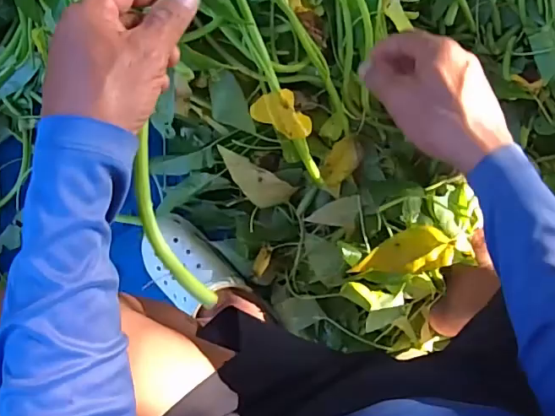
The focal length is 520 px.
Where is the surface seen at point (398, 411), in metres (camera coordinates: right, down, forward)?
(0.084, 0.139, 0.333)

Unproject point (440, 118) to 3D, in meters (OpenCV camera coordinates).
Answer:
(0.116, -0.066, 0.358)

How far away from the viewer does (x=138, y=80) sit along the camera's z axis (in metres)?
0.29

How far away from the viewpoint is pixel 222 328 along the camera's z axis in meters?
0.52

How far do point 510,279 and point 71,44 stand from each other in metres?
0.34

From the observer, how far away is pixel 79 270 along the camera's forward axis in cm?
28.8

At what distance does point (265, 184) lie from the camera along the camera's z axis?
2.212 feet

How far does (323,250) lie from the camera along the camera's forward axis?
0.69 m

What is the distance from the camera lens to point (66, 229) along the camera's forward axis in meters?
0.28

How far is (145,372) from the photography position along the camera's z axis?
394 millimetres

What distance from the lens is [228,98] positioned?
1.953 feet

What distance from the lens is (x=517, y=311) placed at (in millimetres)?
349

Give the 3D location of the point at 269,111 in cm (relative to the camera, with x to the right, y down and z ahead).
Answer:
(-0.8, -10.7, 56.6)
